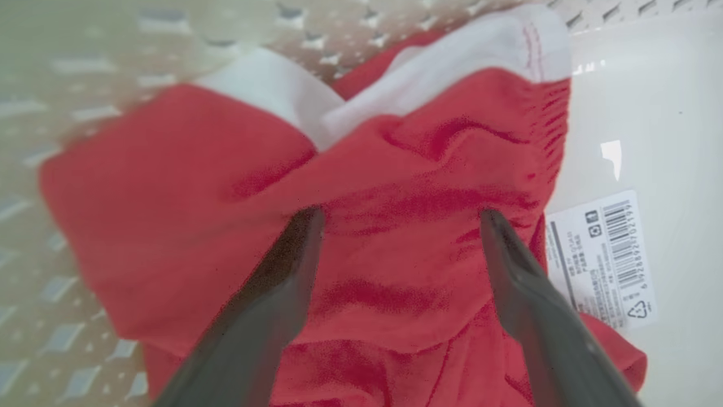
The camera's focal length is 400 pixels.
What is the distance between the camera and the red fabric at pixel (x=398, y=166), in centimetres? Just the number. 11.8
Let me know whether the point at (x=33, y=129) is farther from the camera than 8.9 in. No.
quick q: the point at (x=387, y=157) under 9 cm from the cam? No.
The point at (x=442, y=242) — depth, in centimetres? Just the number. 12.6
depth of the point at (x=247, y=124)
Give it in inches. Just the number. 4.3
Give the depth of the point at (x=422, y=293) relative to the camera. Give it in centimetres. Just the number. 12.8
